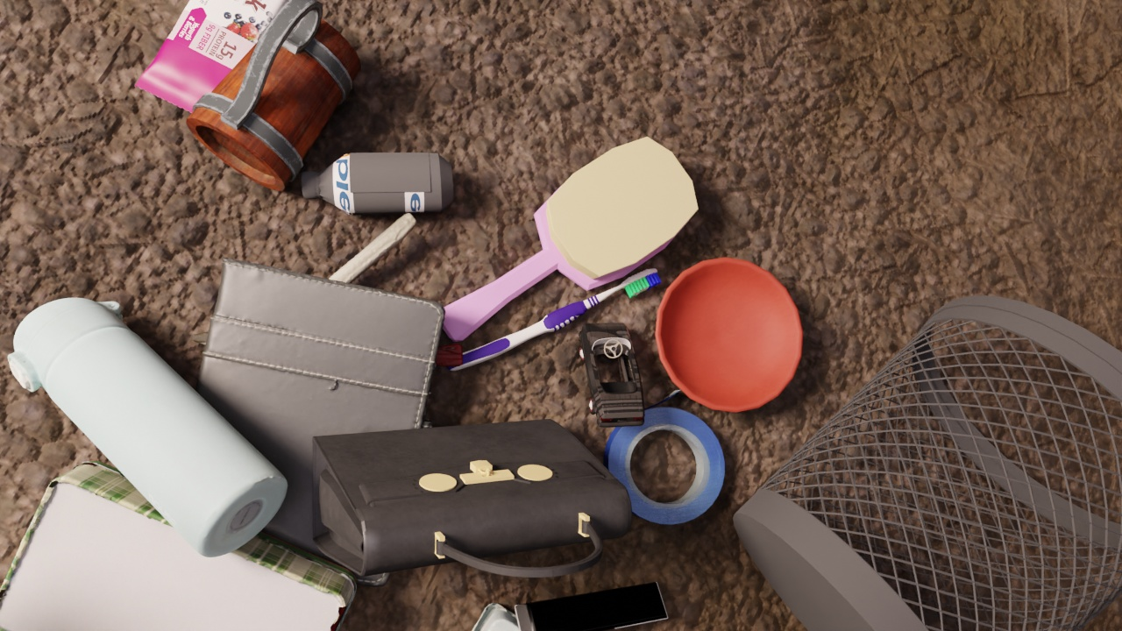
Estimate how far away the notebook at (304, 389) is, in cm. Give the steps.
Edge pixels: (335, 281), (281, 538)
Actual size across the line of sight ~ 18.7 cm
Apparent size = sqrt((335 - 281)**2 + (538 - 281)**2) = 263 px
Focal length ~ 800 px
Distance = focal length * actual size / apparent size = 800 * 18.7 / 263 = 56.9 cm
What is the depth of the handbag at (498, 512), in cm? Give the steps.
Edge pixels: (311, 514), (627, 492)
Actual size across the line of sight ~ 19.3 cm
Apparent size = sqrt((627 - 311)**2 + (514 - 492)**2) = 317 px
Distance = focal length * actual size / apparent size = 800 * 19.3 / 317 = 48.7 cm
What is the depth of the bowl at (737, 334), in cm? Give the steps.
Edge pixels: (729, 257), (729, 412)
Actual size across the line of sight ~ 12.5 cm
Apparent size = 412 - 257 = 155 px
Distance = focal length * actual size / apparent size = 800 * 12.5 / 155 = 64.5 cm
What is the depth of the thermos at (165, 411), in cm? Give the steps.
Edge pixels: (31, 311), (257, 534)
Actual size across the line of sight ~ 20.6 cm
Apparent size = sqrt((257 - 31)**2 + (534 - 311)**2) = 317 px
Distance = focal length * actual size / apparent size = 800 * 20.6 / 317 = 52.0 cm
